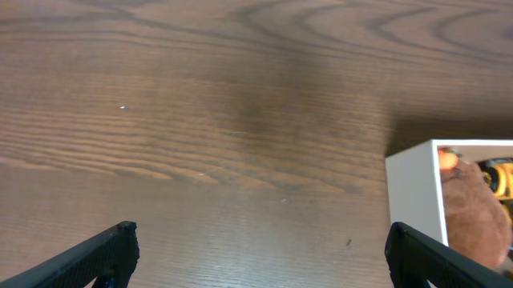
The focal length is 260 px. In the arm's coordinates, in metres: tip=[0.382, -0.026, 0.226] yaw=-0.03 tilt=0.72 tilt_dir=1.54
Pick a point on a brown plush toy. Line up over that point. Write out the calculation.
Brown plush toy: pixel (476, 218)
Spot straight below the gripper: (257, 221)
Offset right in the image: about 0.193 m
Offset up in the image: about 0.005 m
Image right, in the arm's axes = (cos(yaw), sin(yaw)) = (cos(-0.03), sin(-0.03)) = (1.000, -0.030)
Image up, in the arm's axes = (-sin(yaw), cos(yaw)) = (0.030, 1.000)
Move = offset right * image right + offset up * image up = 0.193 * (1.000, -0.030) + 0.005 * (0.030, 1.000) = (0.193, -0.001) m
New position = tip + move = (0.382, -0.026) + (0.193, -0.001) = (0.575, -0.027) m
Distance to move = sqrt(0.193^2 + (-0.001)^2) = 0.193 m
Lined up before moving (within 0.02 m)? 0.193 >= 0.02, so no
